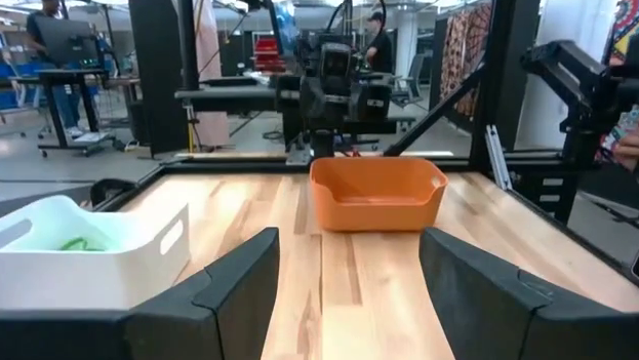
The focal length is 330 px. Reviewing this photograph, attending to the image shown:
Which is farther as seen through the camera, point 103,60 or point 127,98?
point 127,98

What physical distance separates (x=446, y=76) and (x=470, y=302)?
534.5 cm

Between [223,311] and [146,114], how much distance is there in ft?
12.740

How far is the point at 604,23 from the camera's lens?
2948mm

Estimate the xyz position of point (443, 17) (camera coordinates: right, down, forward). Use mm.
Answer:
(1792, -2343, 4779)

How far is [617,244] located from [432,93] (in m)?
3.506

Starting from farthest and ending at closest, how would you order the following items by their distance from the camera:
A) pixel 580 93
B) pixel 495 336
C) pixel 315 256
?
pixel 580 93 > pixel 315 256 > pixel 495 336

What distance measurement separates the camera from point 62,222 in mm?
432

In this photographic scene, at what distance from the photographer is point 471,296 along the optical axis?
0.076m

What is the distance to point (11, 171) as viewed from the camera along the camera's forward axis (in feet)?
11.055

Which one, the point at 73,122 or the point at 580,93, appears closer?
the point at 580,93

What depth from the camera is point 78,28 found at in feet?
11.915

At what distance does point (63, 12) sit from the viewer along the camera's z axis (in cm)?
391.1

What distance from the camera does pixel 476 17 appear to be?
4.178m

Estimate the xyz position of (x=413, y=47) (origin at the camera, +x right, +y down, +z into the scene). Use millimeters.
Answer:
(1412, -1983, 4968)

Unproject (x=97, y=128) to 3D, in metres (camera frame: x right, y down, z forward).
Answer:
(-2.959, -0.686, 4.416)

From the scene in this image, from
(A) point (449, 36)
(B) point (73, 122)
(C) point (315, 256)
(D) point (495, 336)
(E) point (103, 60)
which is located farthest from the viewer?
(A) point (449, 36)

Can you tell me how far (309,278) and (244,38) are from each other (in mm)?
5072

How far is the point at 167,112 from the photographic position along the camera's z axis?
348.9 cm

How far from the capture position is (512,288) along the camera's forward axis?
0.065 metres

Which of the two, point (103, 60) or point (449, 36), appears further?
point (449, 36)

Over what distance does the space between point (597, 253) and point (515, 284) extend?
0.503m

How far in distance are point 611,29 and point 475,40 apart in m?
1.637
